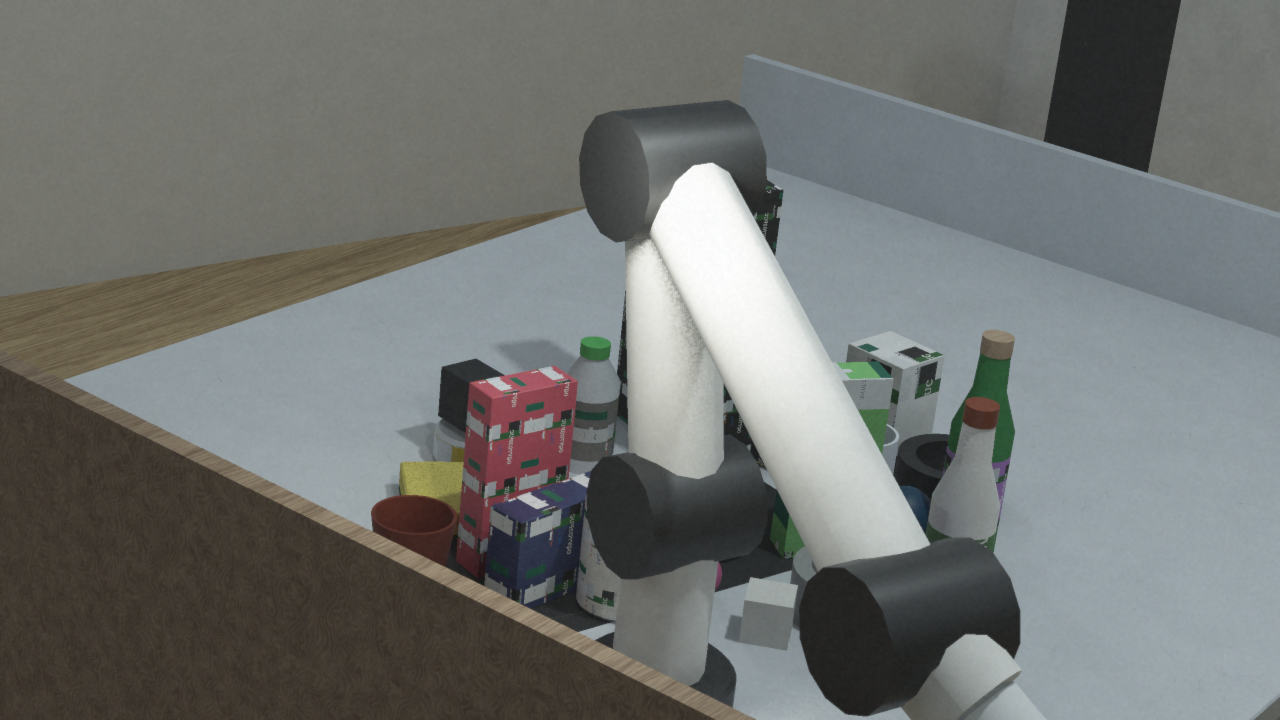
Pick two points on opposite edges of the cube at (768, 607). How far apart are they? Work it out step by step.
Actual size ≈ 5.8 cm
Edge pixels: (762, 646), (773, 581)
Size in pixels = √((773 - 762)² + (646 - 581)²) = 66 px
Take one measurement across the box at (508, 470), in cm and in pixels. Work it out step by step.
Actual size ≈ 10.0 cm
Edge pixels: (463, 467), (568, 475)
Size in pixels = √((568 - 463)² + (475 - 467)²) = 105 px
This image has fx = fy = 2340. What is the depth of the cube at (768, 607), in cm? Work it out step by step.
Depth = focal length × actual size / size in pixels = 2340 × 5.8 / 66 = 205.6 cm
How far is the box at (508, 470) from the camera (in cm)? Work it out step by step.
Depth = focal length × actual size / size in pixels = 2340 × 10.0 / 105 = 222.9 cm
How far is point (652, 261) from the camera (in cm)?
179.9
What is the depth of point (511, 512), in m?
2.04
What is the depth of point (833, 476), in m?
1.59
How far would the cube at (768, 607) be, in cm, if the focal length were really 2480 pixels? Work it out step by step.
Depth = focal length × actual size / size in pixels = 2480 × 5.8 / 66 = 217.9 cm
